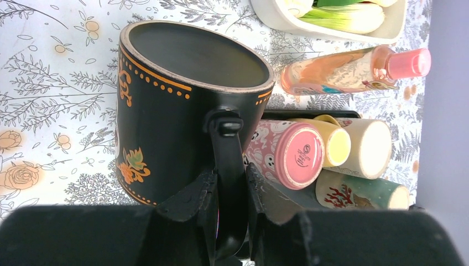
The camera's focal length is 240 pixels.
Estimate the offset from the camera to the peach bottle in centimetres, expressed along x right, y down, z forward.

[15.8, -8.0, 28.6]

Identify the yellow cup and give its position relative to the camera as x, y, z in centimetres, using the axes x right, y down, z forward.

[14.4, 0.0, 34.5]

